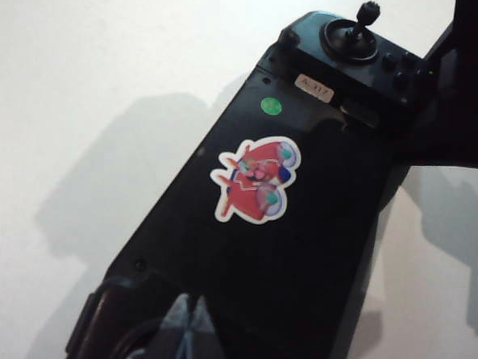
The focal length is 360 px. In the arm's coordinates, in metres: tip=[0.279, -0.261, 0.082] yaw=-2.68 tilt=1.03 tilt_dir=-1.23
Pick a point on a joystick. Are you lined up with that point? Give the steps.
Joystick: at (346, 38)
Going straight down, the gripper lands at: (171, 333)
Error right in the picture: about 0.071 m
Error up in the picture: about 0.137 m
Picture right, in the arm's axes = (cos(yaw), sin(yaw)) = (cos(-2.68), sin(-2.68)) = (-0.895, -0.445)
Picture up, in the arm's axes = (-sin(yaw), cos(yaw)) = (0.445, -0.895)
Move = error right * picture right + error up * picture up = 0.071 * (-0.895, -0.445) + 0.137 * (0.445, -0.895) = (-0.003, -0.154) m
Target = tip + move = (0.279, -0.261) + (-0.003, -0.154) = (0.276, -0.415) m
Distance to move = sqrt((-0.003)^2 + (-0.154)^2) = 0.154 m
Lined up (within 0.02 m)? 0.154 >= 0.02, so no
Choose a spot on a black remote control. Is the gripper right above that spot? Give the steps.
Black remote control: at (262, 227)
Going straight down, the gripper lands at: (171, 333)
Error right in the picture: about 0.029 m
Error up in the picture: about 0.037 m
Picture right, in the arm's axes = (cos(yaw), sin(yaw)) = (cos(-2.68), sin(-2.68)) = (-0.895, -0.445)
Picture up, in the arm's axes = (-sin(yaw), cos(yaw)) = (0.445, -0.895)
Move = error right * picture right + error up * picture up = 0.029 * (-0.895, -0.445) + 0.037 * (0.445, -0.895) = (-0.009, -0.046) m
Target = tip + move = (0.279, -0.261) + (-0.009, -0.046) = (0.270, -0.307) m
Distance to move = sqrt((-0.009)^2 + (-0.046)^2) = 0.047 m
Lined up (within 0.02 m)? 0.047 >= 0.02, so no
